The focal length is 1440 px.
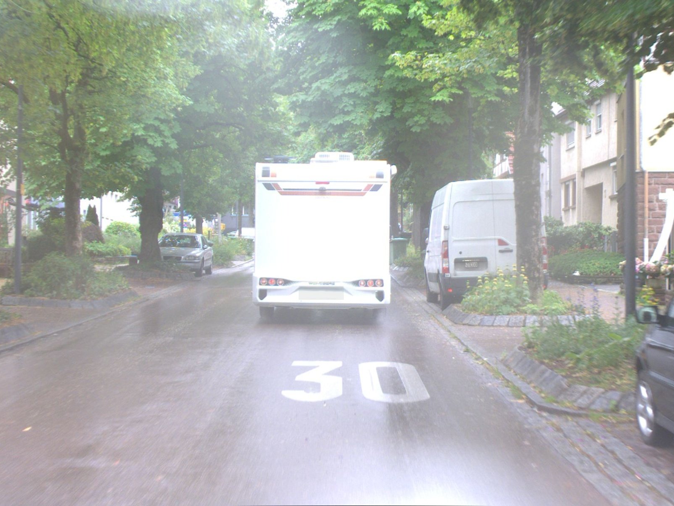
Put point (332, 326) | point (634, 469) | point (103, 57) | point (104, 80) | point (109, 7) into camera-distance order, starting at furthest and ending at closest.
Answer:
point (104, 80) > point (103, 57) > point (332, 326) > point (109, 7) > point (634, 469)

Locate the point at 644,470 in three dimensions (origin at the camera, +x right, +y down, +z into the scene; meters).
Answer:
(2.01, 1.41, 9.43)

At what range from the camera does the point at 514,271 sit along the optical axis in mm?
23575

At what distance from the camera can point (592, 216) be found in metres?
58.7

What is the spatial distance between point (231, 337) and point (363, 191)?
4035 millimetres

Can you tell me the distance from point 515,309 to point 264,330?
4.07 m

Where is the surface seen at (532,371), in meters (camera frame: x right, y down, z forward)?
(2.07, 1.25, 15.31)

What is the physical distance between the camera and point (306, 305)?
23.0 m

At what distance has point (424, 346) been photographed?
1899 cm

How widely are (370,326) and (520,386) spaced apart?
8.79 meters

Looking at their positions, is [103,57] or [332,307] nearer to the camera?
[332,307]

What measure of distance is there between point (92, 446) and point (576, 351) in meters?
6.47

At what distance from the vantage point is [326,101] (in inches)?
1446

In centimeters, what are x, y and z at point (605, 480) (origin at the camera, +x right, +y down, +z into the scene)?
(169, 142, 905)

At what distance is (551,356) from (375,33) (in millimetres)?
26611

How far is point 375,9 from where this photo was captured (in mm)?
34017

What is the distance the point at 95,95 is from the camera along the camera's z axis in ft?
98.2

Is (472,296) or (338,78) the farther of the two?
(338,78)

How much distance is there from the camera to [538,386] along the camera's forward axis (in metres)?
14.0

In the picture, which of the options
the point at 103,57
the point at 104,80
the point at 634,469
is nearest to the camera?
the point at 634,469

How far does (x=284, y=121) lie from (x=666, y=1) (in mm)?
35156

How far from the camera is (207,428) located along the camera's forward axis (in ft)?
36.1

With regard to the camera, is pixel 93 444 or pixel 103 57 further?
pixel 103 57
